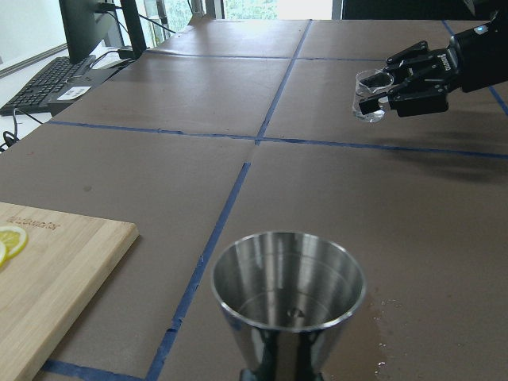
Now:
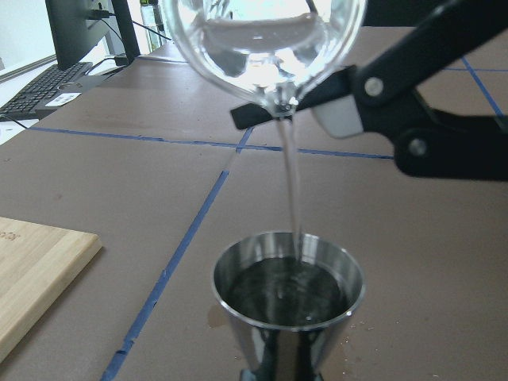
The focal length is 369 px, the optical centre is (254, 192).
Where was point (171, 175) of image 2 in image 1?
[194, 166]
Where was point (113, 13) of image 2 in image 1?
[119, 6]
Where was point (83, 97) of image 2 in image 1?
[96, 91]
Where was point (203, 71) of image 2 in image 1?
moved
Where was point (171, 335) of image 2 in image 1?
[215, 314]
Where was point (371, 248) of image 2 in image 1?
[393, 233]
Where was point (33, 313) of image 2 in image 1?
[85, 297]
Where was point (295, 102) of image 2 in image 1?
moved
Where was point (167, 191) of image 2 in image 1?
[193, 182]
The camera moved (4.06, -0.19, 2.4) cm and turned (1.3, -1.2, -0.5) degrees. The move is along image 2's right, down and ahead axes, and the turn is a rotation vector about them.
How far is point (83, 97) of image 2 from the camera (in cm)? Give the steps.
Same point in image 1: (96, 91)
Lens distortion: small
Without the rotation = (96, 91) rotated by (-1.3, 1.2, 0.5) degrees = (107, 99)
Disparity in x = 107 - 83 = 24 px
Pixels from centre = 107 - 254 = -147 px
Depth = (focal length * move right - pixels from centre * move ahead) / disparity = (369 * 4.06 - (-147) * 2.4) / 24 = (1498.14 - (-352.8)) / 24 = 1850.94 / 24 = 77.1 cm
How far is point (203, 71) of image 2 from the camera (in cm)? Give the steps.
Same point in image 1: it moved, so can't triangulate
Depth ≈ 11.0 cm
